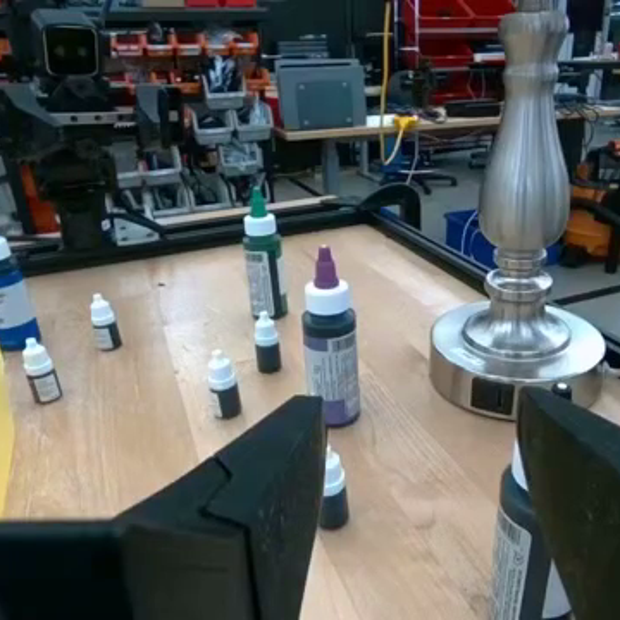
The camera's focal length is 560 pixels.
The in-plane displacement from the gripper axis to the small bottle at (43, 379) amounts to 0.249 metres left and 0.130 metres down.
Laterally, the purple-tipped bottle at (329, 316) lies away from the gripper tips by 0.036 metres left.
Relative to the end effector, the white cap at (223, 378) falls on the left.
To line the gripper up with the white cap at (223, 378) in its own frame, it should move 0.110 metres left and 0.116 metres down.
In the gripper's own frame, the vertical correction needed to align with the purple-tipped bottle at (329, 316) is 0.065 metres down.
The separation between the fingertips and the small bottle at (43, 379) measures 0.383 metres.
